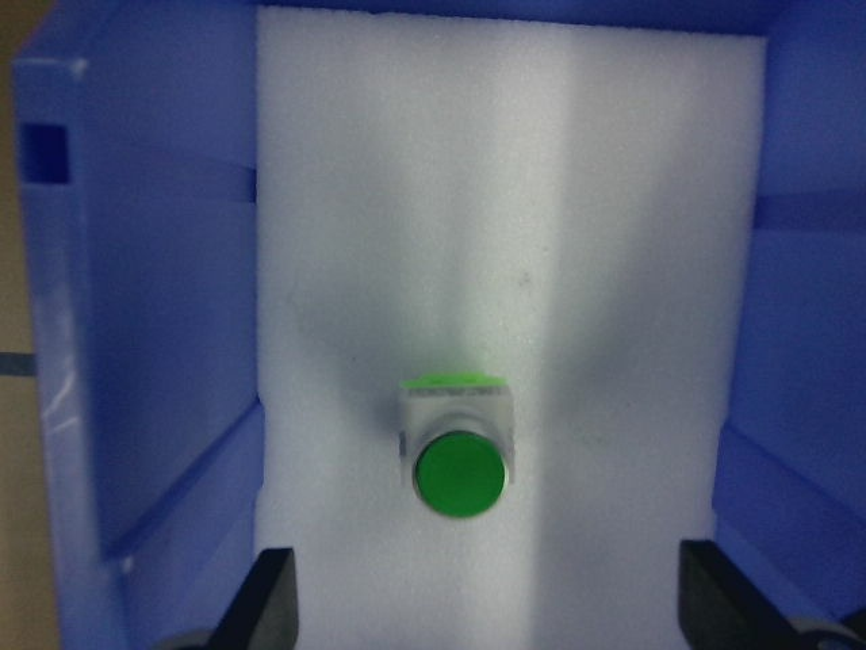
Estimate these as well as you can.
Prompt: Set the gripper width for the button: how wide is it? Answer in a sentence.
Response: From the image, the width of the button is estimated at 2.7 cm.

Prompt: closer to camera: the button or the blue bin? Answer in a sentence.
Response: Of the button and the blue bin, the one in front from the camera's view is the blue bin.

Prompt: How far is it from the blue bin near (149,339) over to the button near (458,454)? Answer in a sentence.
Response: The segment joining the blue bin and the button has a length of 9.0 cm.

